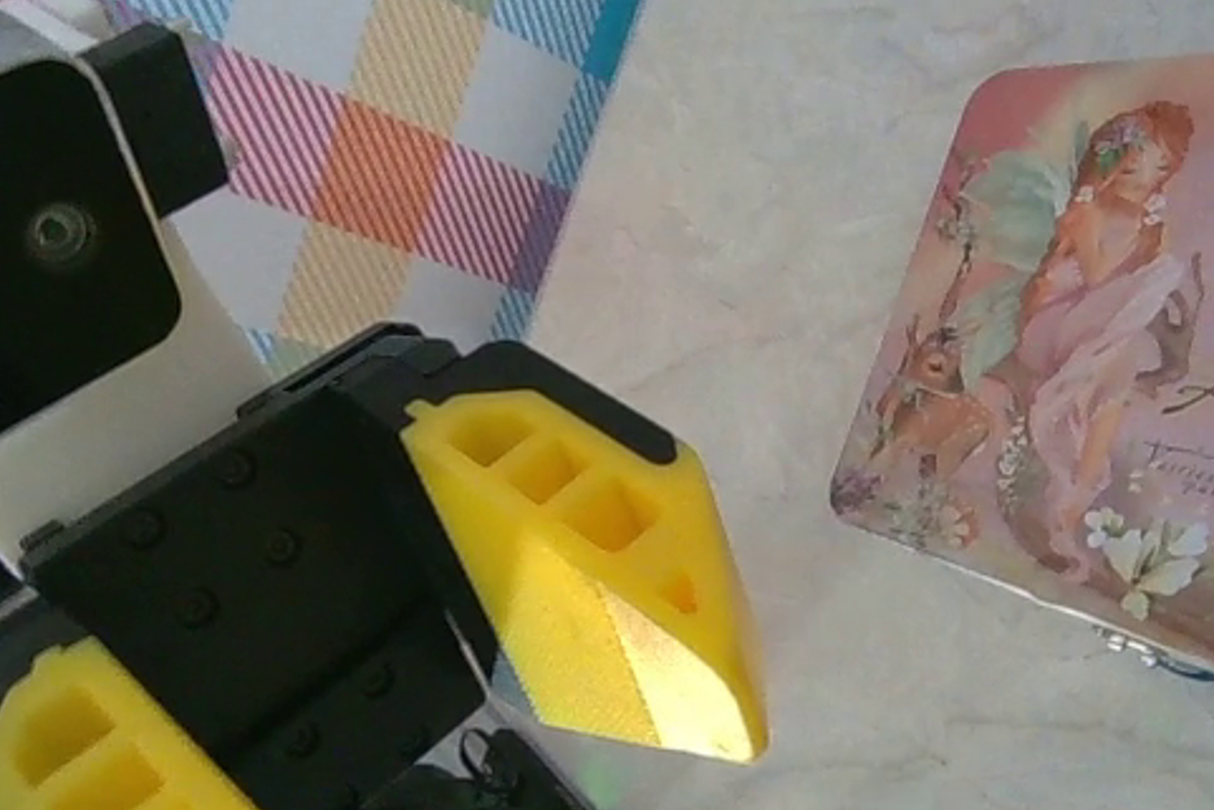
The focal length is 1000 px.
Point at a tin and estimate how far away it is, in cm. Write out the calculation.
Location: (1116, 382)
Edges: (1084, 64), (1084, 619)
Apparent size = 619 − 64 = 555 px
Real size ≈ 19.0 cm
Distance from the camera = focal length × real size ÷ apparent size = 1000 × 19.0 ÷ 555 = 34.2 cm
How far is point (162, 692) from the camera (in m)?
0.15
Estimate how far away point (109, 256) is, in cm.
12.5
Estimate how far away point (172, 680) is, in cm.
15.0
